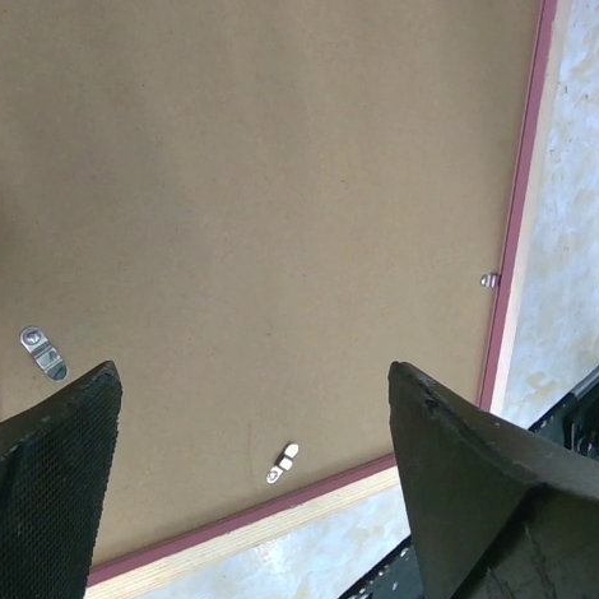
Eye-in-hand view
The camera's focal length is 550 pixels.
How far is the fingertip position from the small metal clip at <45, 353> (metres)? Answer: 0.102 m.
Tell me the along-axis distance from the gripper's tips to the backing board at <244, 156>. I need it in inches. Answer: 4.9 in.
